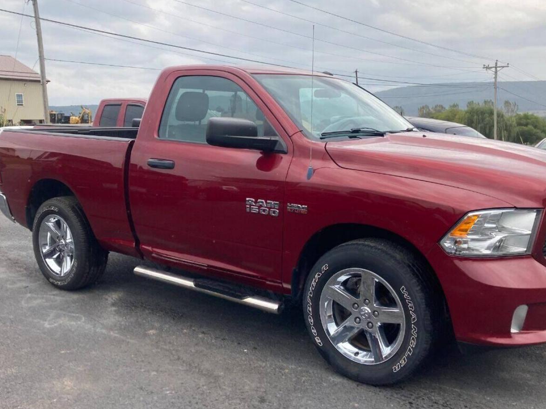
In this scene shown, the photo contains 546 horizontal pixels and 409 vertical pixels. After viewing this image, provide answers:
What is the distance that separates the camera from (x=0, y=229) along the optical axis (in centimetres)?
878

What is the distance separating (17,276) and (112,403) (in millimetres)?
3161

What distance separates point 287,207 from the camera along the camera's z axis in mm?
3808

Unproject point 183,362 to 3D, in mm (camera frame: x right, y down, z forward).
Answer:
(-590, 1049, 3985)

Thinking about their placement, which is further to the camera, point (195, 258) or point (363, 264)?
point (195, 258)

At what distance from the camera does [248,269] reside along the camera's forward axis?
4141 mm

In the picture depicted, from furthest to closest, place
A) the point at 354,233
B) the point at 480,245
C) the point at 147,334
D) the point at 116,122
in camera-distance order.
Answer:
the point at 116,122, the point at 147,334, the point at 354,233, the point at 480,245

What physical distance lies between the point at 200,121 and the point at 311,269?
57.2 inches

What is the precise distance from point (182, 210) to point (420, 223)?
1859mm

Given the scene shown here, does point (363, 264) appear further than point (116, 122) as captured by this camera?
No

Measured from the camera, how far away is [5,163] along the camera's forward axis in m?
5.94

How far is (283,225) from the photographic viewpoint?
12.6ft

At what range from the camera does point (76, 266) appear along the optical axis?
5362 millimetres

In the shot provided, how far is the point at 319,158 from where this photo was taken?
3768mm

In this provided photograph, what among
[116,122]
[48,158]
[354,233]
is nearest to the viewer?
[354,233]

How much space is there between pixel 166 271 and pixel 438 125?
8.02 meters

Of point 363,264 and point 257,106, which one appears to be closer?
point 363,264

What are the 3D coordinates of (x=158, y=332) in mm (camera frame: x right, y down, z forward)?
(-865, 964, 4544)

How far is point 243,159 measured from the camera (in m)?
4.06

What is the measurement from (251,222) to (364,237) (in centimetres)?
79

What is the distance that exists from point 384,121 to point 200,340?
7.20ft

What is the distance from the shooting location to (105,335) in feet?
14.7

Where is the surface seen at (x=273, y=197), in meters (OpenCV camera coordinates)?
(0.01, -0.04, 3.88)
